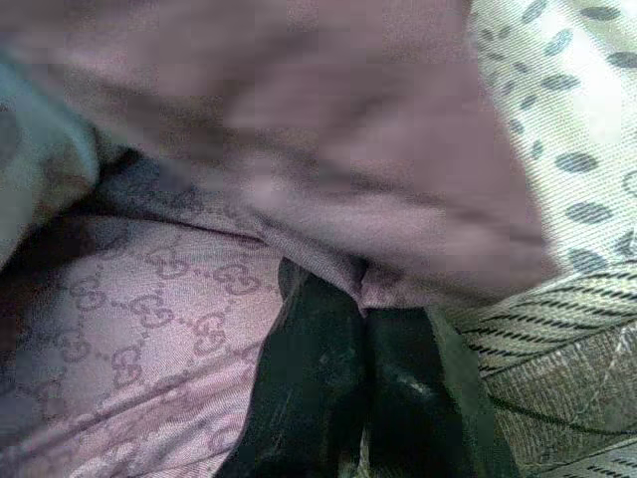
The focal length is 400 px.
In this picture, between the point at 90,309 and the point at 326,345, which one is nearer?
the point at 326,345

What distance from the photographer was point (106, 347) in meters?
0.100

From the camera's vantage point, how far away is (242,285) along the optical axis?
0.101 meters

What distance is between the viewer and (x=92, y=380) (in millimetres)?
98

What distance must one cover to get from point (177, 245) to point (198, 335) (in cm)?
2.5

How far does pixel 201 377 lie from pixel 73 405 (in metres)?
0.032

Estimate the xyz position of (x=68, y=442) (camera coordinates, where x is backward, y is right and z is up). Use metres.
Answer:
(-0.095, -0.059, -0.049)

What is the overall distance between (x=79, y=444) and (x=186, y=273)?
4.6cm

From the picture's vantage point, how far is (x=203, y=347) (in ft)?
0.317

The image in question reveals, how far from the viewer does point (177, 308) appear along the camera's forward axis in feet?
0.329

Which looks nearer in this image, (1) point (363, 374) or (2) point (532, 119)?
(1) point (363, 374)

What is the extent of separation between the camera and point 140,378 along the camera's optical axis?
0.316ft

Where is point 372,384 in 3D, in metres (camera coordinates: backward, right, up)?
(-0.062, 0.008, -0.023)

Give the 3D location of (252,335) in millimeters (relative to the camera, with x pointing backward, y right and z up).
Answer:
(-97, -16, -24)

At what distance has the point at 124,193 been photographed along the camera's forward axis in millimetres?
112

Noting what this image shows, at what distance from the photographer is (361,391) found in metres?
0.061

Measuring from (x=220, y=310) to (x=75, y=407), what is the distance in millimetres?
41

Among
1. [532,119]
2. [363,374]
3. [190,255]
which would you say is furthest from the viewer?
[190,255]

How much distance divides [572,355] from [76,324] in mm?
113

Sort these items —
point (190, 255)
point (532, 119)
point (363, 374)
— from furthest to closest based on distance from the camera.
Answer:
point (190, 255), point (532, 119), point (363, 374)

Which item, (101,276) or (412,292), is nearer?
(412,292)

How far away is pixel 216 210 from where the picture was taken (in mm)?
106

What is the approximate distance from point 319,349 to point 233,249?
50mm
